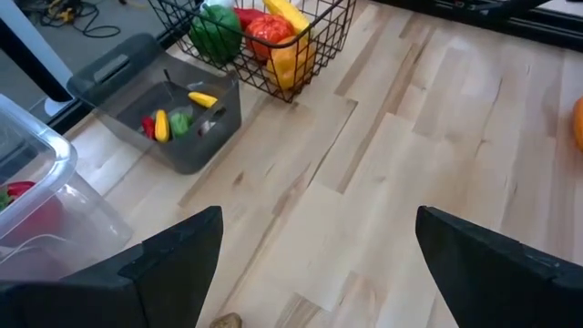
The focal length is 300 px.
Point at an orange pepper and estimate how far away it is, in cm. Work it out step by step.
Position in the image: (288, 77)
Opposite edges: (285, 47), (300, 85)
Size in pixels = √((300 − 285)² + (85 − 47)²) = 41 px
True size ≈ 5.8 cm
Distance from the camera = focal length × true size ÷ size in pixels = 300 × 5.8 ÷ 41 = 42.4 cm
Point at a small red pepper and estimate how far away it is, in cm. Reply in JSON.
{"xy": [148, 124], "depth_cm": 41.6}
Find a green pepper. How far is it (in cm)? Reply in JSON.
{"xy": [180, 119], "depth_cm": 40.4}
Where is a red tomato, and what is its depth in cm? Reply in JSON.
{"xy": [270, 27], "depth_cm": 45.9}
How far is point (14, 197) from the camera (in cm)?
30.5
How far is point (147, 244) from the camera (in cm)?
7.4
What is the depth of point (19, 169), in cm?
39.7
